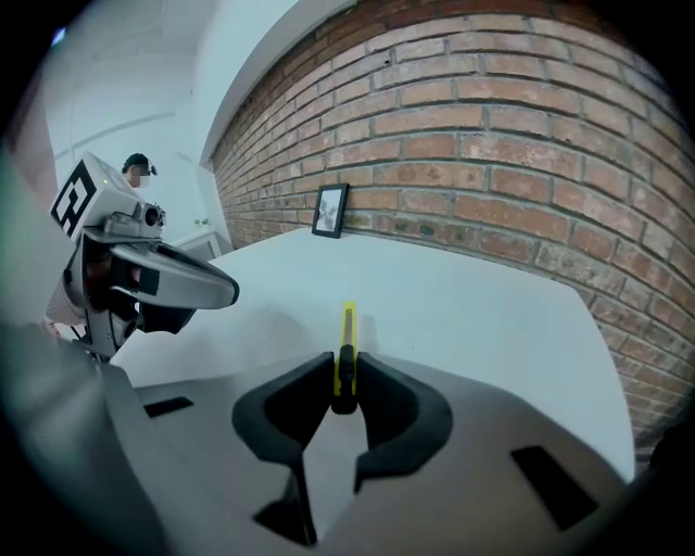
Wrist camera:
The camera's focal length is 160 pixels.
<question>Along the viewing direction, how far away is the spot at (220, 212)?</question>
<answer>147.1 cm</answer>
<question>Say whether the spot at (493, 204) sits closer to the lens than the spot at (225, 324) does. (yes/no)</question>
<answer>No</answer>
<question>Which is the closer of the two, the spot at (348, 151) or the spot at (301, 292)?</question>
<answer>The spot at (301, 292)</answer>
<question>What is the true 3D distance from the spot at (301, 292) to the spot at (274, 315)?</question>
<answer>5.6 cm</answer>
